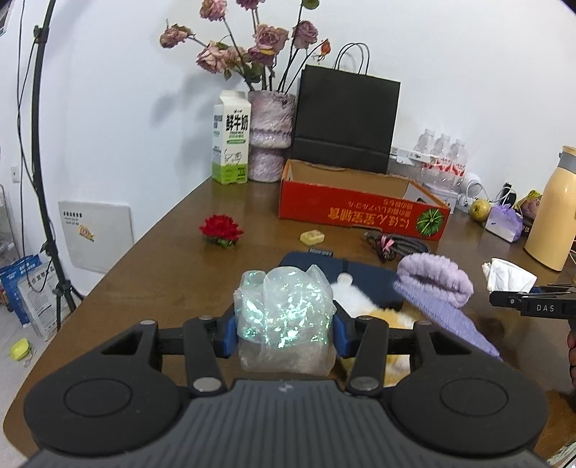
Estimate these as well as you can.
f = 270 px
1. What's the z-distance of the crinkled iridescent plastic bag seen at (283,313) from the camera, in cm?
11.6 cm.
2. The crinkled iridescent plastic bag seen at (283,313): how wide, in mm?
44 mm.
